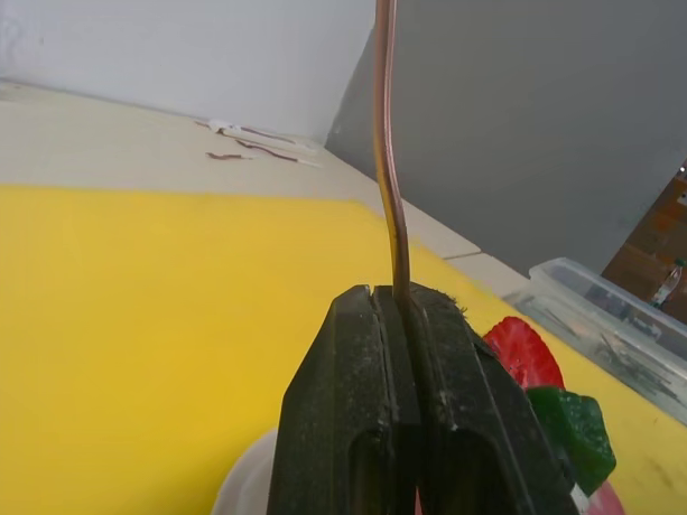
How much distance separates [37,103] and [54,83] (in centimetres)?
6.7

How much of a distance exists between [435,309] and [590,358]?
42.6cm

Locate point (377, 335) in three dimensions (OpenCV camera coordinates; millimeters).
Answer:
(5, 12, 70)

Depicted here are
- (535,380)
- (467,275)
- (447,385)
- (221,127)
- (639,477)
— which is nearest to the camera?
(447,385)

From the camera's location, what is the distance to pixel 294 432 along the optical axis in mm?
60

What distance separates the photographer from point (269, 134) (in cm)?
77.1

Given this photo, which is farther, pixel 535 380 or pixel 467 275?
pixel 467 275

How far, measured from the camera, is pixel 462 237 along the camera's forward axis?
28.02 inches

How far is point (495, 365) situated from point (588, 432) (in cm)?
5.2

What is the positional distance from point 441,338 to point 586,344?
1.391 feet

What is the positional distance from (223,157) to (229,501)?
465mm

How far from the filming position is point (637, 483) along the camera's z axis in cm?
26.7

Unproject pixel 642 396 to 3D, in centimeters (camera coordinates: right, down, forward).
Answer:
(27.3, 12.7, 39.7)

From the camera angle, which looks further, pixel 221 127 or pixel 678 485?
pixel 221 127

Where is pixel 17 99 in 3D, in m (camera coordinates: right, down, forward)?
(-0.316, -0.154, 0.435)

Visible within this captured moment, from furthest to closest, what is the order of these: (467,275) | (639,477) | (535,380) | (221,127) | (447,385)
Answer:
(221,127) > (467,275) > (639,477) > (535,380) > (447,385)

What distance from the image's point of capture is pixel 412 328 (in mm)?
72

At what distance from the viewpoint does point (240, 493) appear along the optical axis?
0.441 feet

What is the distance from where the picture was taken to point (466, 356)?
0.215ft

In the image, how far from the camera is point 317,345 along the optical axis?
7.1 cm

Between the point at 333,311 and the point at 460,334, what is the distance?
0.068 ft

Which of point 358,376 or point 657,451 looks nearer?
point 358,376

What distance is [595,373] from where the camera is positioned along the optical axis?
396 millimetres
